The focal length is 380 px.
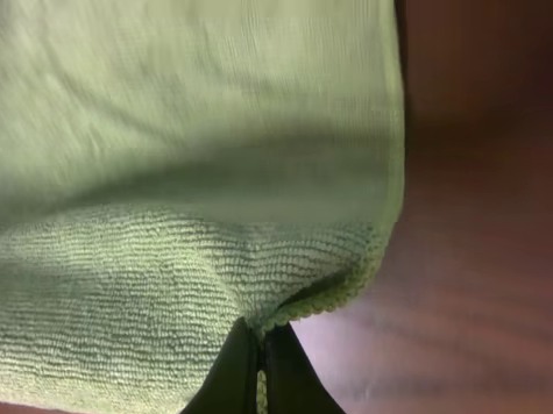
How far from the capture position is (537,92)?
0.12 m

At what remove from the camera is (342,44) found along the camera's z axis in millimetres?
127

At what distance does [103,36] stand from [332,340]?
15.6cm

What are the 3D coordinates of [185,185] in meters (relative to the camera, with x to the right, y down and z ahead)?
(-0.036, -0.009, 0.149)

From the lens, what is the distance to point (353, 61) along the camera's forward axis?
0.13m

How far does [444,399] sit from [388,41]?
0.440 feet

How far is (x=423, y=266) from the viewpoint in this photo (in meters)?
0.14

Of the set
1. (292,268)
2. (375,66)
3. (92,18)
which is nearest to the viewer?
(292,268)

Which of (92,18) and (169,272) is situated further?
(92,18)

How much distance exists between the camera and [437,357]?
0.15 meters

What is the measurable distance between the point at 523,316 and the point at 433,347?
32mm

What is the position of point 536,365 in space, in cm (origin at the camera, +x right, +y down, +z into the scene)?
(9.1, 5.6, 13.7)

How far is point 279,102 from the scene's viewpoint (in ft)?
0.45

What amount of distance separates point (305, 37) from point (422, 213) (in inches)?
2.88

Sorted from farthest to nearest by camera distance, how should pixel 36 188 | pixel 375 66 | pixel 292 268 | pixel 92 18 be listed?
pixel 36 188, pixel 92 18, pixel 375 66, pixel 292 268

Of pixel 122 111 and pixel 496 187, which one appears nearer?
pixel 496 187

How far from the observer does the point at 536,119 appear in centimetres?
12.1

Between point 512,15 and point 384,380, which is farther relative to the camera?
point 384,380

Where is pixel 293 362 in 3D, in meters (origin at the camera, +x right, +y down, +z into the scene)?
(0.003, 0.028, 0.069)

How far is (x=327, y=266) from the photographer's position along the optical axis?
0.330 feet

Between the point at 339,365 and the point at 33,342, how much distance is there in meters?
0.12

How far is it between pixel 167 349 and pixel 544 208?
0.430 ft

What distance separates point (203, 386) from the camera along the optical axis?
6.4cm
